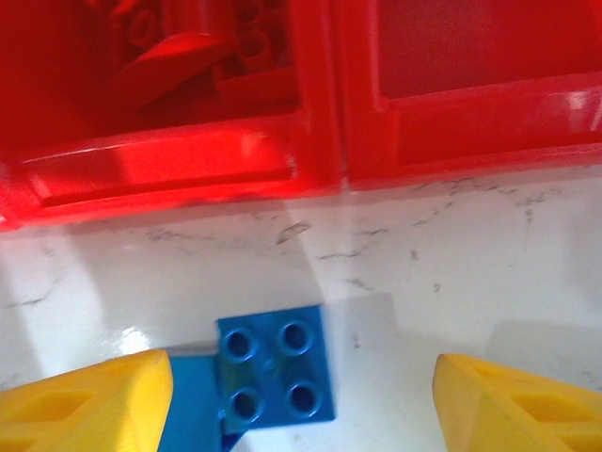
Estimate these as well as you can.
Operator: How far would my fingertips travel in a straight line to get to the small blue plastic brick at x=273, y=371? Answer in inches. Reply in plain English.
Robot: Distance from the fingertips to the small blue plastic brick at x=273, y=371: 0.5 in.
